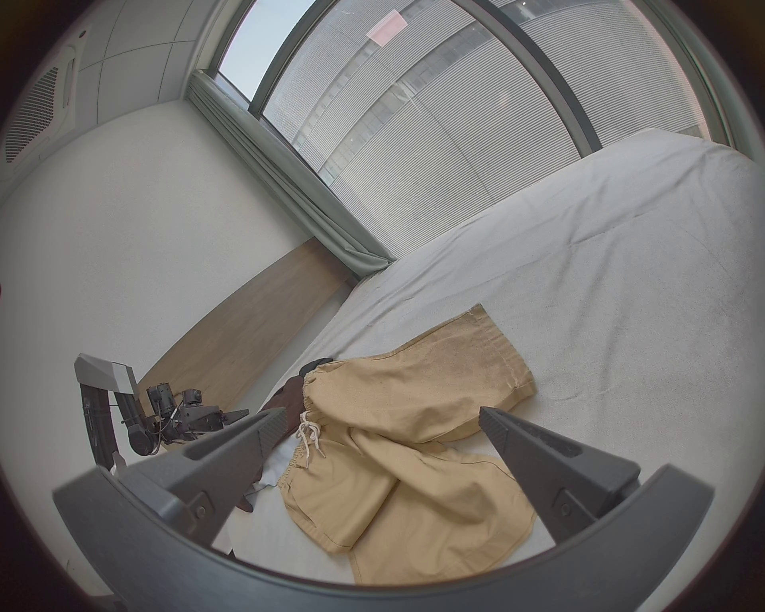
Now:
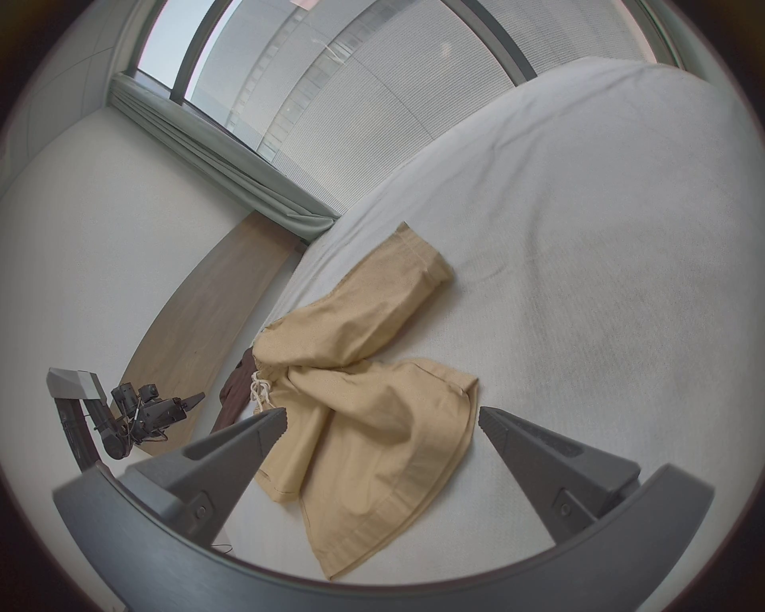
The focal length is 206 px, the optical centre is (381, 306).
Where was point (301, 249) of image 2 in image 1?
[351, 283]
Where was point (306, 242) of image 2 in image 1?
[358, 277]
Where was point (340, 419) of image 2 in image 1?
[408, 491]
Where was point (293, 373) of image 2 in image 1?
[359, 436]
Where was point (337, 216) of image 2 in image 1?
[393, 259]
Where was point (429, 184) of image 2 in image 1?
[502, 262]
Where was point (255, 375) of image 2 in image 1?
[304, 416]
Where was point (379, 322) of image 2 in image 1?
[466, 421]
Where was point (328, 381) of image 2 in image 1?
[401, 456]
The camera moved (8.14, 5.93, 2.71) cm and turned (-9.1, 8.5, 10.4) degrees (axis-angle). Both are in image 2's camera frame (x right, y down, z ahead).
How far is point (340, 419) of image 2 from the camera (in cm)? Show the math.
In image 1: (408, 491)
Lens distortion: too large to triangulate
Depth by eye ~ 20.0 cm
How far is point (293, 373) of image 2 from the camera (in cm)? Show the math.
In image 1: (359, 436)
Lens distortion: too large to triangulate
Depth by eye ~ 26.9 cm
